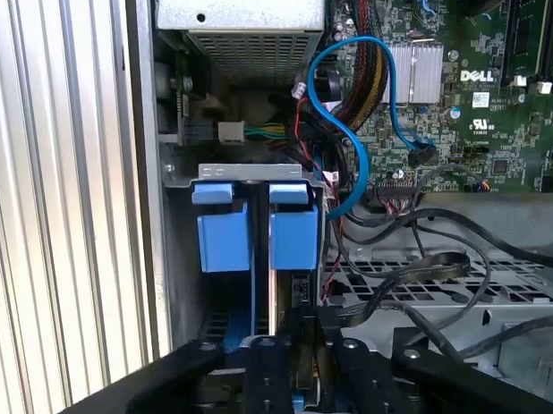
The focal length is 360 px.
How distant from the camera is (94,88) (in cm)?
29.6

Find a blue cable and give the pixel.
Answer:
(361, 161)

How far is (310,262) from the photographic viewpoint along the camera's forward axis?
15.9 cm

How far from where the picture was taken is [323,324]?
134 millimetres

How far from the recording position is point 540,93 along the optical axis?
0.276 meters

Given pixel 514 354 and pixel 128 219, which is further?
pixel 128 219

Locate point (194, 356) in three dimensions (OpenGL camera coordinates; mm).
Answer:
(-24, -44, -102)

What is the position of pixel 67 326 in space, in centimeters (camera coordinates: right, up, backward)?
(-20.0, -11.5, -33.6)

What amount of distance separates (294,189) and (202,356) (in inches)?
3.00

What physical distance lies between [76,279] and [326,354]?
0.293 m

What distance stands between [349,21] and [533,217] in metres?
0.235

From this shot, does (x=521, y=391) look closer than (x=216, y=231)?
Yes

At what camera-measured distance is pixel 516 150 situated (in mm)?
286

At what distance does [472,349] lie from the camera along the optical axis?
0.221 meters

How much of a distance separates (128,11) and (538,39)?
0.876 ft

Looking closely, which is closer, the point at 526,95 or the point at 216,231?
the point at 216,231

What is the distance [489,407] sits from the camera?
7.9cm

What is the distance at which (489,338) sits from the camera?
0.716 feet
